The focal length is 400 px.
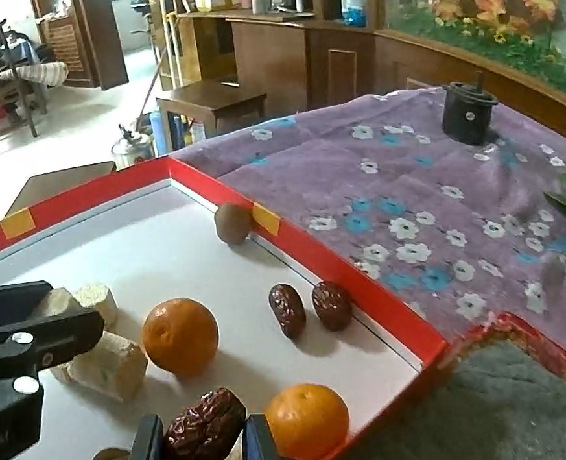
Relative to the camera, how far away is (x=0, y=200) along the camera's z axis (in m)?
1.773

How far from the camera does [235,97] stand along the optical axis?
141.0cm

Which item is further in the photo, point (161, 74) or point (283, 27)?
point (161, 74)

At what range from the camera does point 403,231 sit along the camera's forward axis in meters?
0.289

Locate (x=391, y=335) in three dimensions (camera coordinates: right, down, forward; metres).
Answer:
(0.057, 0.050, 0.195)

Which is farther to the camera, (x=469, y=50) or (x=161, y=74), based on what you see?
(x=161, y=74)

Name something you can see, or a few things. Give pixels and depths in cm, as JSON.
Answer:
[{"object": "brown round fruit", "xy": [233, 223], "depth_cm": 25.2}, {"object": "wrinkled red date", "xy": [203, 440], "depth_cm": 9.8}]

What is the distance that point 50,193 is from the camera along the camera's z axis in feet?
2.859

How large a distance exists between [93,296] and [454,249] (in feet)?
0.792

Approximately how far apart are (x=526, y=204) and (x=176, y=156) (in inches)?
13.20

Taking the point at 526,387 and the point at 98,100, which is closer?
the point at 526,387

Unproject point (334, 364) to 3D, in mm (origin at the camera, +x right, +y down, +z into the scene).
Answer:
(27, 63, 186)

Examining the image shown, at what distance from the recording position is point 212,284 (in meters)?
0.228

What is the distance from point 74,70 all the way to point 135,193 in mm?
3949

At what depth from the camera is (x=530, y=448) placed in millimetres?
150

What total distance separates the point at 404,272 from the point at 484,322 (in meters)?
0.062

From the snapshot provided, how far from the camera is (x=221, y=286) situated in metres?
0.227

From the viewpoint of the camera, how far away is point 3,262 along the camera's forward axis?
0.239 meters
